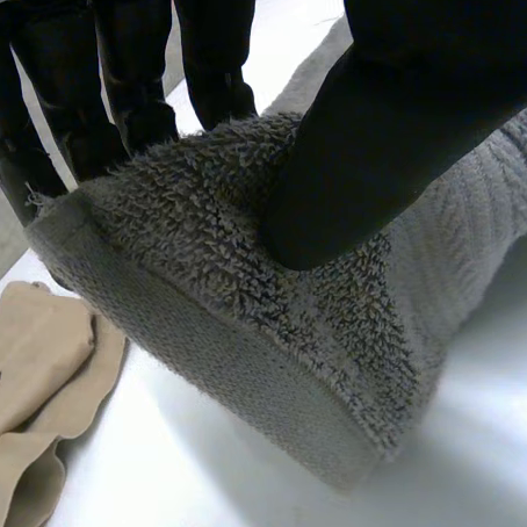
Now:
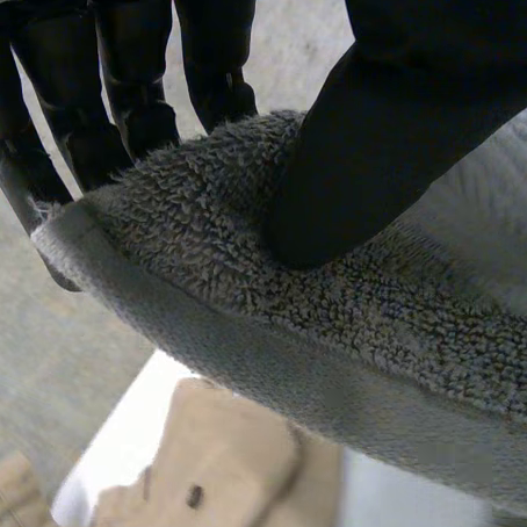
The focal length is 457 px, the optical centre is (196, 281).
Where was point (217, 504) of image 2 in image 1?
[10, 384]
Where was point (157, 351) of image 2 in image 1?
[13, 268]
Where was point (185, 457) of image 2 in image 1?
out of view
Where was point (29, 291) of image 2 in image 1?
out of view
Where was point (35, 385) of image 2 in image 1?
out of view
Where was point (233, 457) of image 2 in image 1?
[34, 345]
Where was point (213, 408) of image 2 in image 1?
[30, 304]
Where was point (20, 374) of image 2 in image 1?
out of view
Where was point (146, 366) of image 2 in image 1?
out of view
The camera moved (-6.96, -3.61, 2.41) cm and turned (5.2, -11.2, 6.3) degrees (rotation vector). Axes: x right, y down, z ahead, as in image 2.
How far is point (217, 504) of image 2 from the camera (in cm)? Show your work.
In image 1: (10, 384)
Lens distortion: small
Without the rotation = (10, 384) rotated by (-5.2, 11.2, -6.3) degrees = (118, 436)
Disparity in x = 118 − 217 = -99 px
Pixels from centre = 118 − 196 = -78 px
Depth = (focal length × move right − pixels from centre × move ahead) ÷ disparity = (457 × (-6.96) − (-78) × 2.41) ÷ (-99) = (-3180.72 − (-187.98)) ÷ (-99) = -2992.74 ÷ (-99) = 30.2 cm
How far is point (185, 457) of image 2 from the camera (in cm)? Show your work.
In image 1: out of view, so can't triangulate
Depth ≈ 35.9 cm
